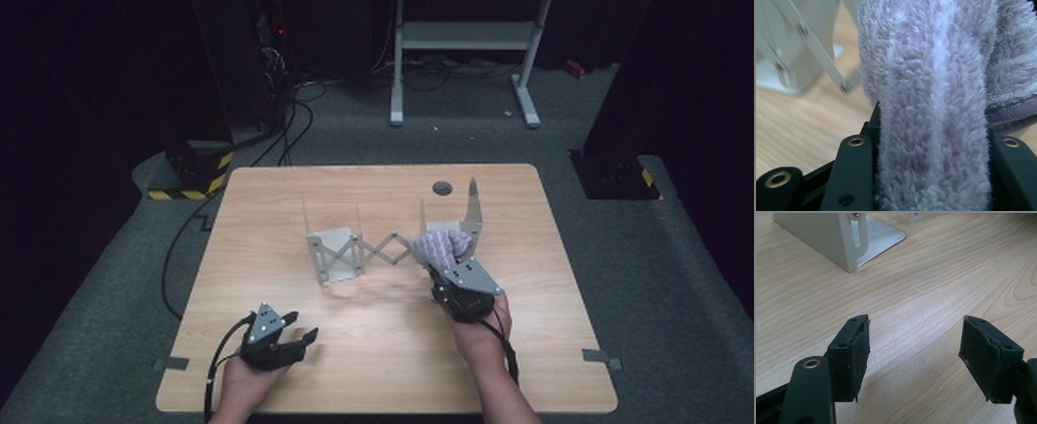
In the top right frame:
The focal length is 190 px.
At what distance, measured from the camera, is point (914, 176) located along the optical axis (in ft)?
0.20

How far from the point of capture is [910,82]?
6.7 cm

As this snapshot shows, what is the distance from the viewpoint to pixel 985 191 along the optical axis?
62 mm

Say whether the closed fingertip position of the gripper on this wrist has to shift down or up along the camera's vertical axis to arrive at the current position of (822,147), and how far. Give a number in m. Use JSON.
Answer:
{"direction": "down", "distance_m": 0.036}

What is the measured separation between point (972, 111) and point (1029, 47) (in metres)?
0.05

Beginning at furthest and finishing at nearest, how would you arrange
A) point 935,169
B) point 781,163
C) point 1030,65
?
1. point 781,163
2. point 1030,65
3. point 935,169

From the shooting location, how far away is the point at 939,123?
62 millimetres

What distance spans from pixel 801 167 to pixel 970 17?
182 millimetres

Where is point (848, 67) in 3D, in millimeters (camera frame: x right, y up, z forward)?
(-74, 59, 301)

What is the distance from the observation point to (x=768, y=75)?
0.858ft

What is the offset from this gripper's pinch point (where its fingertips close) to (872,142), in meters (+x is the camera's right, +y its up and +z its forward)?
(-0.025, -0.009, -0.034)

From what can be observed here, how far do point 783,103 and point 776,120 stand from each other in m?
0.03

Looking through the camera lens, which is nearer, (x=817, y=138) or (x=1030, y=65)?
(x=1030, y=65)

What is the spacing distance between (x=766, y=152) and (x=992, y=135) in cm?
19.8

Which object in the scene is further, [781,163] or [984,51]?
[781,163]

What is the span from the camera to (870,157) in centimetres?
6.7

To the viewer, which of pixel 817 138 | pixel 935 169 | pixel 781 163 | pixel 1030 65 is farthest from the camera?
pixel 817 138

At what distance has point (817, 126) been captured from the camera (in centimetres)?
21.4

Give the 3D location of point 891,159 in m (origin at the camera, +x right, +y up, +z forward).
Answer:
(-0.002, -0.018, 0.065)

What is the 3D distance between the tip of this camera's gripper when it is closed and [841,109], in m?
0.15

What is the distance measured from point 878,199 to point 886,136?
20mm

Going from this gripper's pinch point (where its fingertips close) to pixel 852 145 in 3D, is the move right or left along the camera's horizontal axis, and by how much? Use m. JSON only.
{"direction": "left", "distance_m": 0.032}

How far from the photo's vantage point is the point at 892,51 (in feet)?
0.23

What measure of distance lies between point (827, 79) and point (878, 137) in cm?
21.7

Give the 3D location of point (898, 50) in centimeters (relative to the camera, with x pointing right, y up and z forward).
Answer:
(0.1, 2.0, 7.1)

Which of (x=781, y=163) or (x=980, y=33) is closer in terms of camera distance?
(x=980, y=33)

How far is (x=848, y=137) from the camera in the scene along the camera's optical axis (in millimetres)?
79
